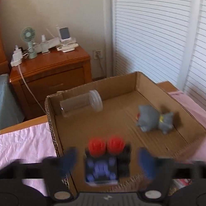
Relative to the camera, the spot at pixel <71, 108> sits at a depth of 0.328 meters.
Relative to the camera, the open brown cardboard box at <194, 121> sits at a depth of 0.254 meters.
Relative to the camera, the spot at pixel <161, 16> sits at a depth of 0.660 meters.
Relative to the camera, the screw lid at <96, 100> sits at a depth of 0.338 meters.
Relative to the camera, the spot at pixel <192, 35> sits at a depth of 0.506 meters.
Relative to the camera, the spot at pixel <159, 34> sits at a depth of 0.728 meters.
